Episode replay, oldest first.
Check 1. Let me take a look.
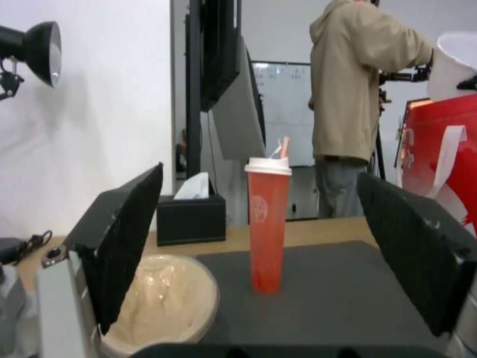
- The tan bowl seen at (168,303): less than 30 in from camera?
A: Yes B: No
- A
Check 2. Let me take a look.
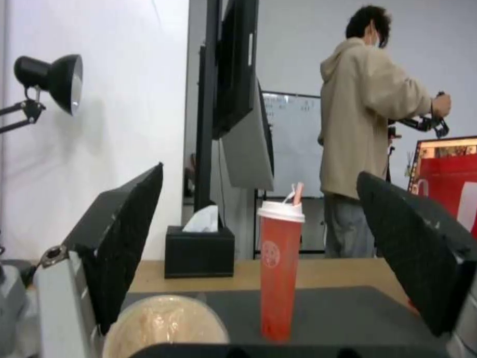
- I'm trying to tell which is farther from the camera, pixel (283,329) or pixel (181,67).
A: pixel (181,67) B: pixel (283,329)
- A
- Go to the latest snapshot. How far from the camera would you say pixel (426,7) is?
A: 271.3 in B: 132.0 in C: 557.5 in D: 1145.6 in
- B
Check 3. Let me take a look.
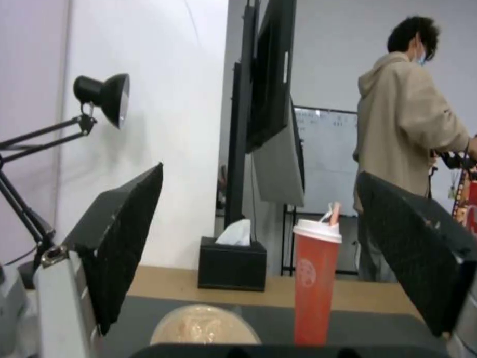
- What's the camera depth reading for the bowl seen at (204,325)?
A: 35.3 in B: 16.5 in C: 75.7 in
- B
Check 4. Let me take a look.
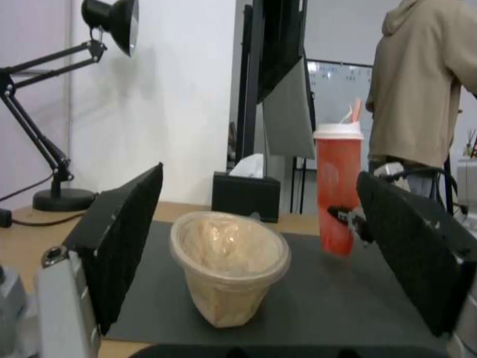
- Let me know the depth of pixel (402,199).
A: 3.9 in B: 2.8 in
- A
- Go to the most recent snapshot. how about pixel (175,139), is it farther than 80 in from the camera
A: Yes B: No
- B
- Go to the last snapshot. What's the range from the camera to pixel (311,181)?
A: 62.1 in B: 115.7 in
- B
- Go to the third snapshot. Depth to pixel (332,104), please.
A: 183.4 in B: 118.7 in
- B
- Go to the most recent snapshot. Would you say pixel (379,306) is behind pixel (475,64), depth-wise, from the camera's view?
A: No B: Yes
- A
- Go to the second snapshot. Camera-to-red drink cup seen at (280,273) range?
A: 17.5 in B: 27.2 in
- A
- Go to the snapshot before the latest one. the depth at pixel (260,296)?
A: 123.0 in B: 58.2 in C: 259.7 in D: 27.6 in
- D
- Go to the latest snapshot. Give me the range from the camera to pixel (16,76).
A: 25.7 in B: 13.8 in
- A
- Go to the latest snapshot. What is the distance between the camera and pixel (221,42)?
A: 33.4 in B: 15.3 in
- A
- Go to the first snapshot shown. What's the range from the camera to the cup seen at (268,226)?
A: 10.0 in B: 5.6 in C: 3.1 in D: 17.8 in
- D
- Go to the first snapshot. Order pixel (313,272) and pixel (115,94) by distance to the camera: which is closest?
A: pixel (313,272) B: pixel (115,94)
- A
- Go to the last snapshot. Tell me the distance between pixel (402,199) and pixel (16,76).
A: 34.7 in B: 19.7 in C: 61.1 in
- A
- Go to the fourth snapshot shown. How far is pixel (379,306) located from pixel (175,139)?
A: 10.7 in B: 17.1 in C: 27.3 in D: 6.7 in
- C
